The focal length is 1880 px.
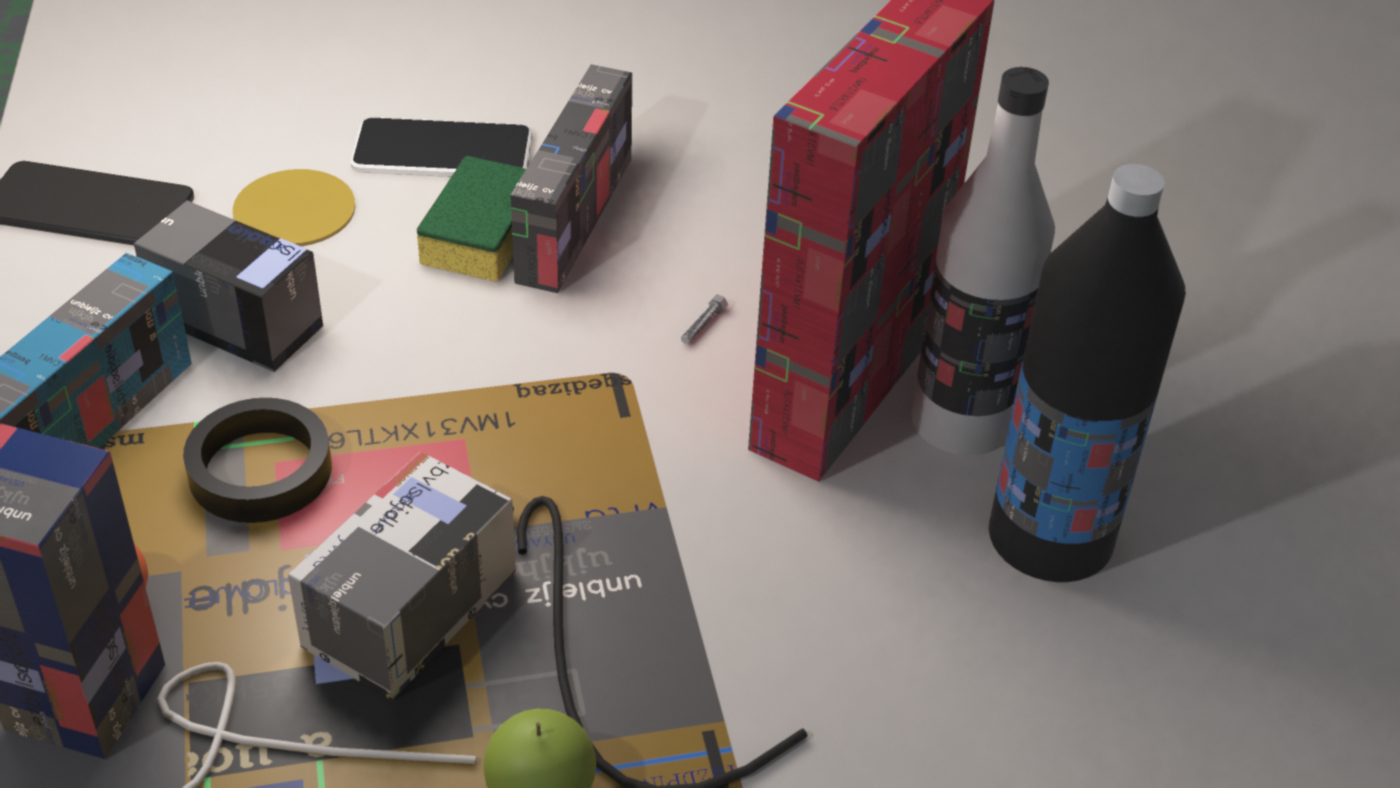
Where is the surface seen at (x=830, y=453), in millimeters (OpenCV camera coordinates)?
(93, 42, 1342)

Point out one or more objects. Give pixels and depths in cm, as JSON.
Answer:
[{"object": "bolt", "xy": [705, 317], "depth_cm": 145.6}]

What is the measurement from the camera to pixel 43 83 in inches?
65.50

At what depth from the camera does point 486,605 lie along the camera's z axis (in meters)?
1.25

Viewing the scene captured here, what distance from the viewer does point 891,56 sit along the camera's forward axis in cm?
121.2

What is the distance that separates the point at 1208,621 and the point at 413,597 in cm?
53.0

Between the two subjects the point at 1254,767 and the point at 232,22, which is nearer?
the point at 1254,767

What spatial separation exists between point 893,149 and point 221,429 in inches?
20.36

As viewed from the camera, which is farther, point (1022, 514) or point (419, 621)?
point (1022, 514)

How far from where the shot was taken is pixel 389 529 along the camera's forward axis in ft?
3.94

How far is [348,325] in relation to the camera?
4.751 feet

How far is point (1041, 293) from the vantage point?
3.800ft

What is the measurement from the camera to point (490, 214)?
4.902ft

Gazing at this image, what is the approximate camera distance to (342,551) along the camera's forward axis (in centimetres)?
118.6

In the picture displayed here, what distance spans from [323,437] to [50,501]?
302 mm

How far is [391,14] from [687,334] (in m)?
0.53

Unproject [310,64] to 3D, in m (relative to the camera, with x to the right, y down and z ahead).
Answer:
(-0.352, -0.298, 1.700)

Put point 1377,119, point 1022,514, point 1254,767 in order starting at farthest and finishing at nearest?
point 1377,119 → point 1022,514 → point 1254,767
